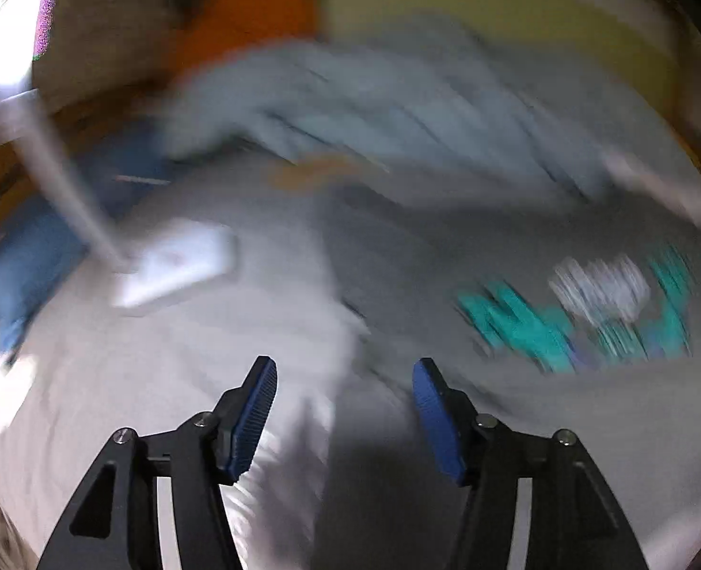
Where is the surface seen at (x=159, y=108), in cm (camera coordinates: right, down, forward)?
(-56.1, -52.7, 61.0)

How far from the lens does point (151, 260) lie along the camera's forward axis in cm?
25.8

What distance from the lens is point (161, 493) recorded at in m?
0.127

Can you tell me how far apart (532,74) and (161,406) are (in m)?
0.954

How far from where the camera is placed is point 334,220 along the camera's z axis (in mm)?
325

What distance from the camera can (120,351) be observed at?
0.200 meters

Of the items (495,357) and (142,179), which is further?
(142,179)

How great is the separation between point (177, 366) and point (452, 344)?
21.4 cm

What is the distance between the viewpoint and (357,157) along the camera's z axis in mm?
457

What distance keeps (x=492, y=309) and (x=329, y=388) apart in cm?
14.9

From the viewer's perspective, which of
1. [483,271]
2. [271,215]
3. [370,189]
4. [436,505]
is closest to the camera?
[436,505]

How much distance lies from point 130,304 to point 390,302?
0.825ft

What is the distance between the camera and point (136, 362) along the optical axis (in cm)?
19.5

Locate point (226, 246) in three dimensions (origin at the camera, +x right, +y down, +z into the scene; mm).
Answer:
(-132, -41, 290)

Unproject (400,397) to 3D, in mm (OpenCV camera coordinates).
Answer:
(33, 72, 176)

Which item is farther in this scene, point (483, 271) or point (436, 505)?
point (483, 271)

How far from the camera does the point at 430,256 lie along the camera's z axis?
27.1 centimetres

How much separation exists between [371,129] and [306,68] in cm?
20.7

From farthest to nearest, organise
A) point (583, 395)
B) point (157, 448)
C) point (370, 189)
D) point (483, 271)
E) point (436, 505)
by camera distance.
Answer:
point (370, 189), point (483, 271), point (583, 395), point (436, 505), point (157, 448)

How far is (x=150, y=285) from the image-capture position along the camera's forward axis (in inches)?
9.42

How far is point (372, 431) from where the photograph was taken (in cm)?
16.0

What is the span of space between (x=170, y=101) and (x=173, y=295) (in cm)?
47.3
